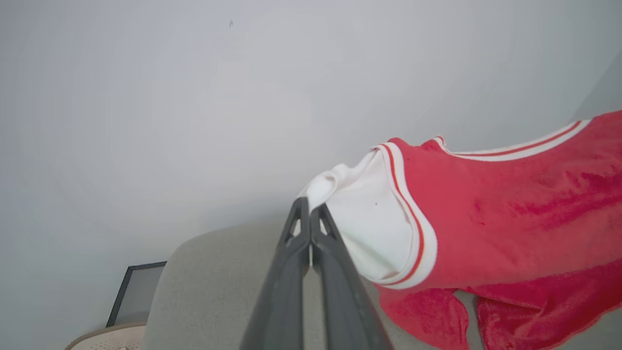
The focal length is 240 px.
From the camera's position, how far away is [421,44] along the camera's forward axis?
411mm

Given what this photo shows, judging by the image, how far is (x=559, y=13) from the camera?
39.4cm

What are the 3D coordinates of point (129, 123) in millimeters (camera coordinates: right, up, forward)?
(-337, 82, 435)

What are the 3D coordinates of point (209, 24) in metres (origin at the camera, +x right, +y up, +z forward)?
(-0.152, 0.214, 0.350)

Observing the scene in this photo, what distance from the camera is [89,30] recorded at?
0.331m

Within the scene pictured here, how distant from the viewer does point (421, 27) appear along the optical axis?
392mm

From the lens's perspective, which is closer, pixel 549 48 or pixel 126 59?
pixel 126 59

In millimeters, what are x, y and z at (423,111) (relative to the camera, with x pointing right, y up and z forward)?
(239, 119, 503)

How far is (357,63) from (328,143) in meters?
0.174

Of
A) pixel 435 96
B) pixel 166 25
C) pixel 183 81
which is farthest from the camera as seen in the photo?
pixel 435 96

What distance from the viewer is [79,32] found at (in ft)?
1.080

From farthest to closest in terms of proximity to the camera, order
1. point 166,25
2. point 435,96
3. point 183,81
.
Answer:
point 435,96, point 183,81, point 166,25

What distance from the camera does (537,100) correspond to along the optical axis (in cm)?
52.0

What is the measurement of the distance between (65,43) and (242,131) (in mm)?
296

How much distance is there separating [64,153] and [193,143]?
249mm

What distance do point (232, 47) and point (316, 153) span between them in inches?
10.53

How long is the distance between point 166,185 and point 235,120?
0.802 ft

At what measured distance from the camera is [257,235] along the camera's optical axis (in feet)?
1.509

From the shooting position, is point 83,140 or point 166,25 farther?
point 83,140

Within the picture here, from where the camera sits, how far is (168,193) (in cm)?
55.9

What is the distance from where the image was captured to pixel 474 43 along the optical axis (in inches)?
16.45

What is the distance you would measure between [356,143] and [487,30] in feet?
1.009

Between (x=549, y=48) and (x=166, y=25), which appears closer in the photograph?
(x=166, y=25)
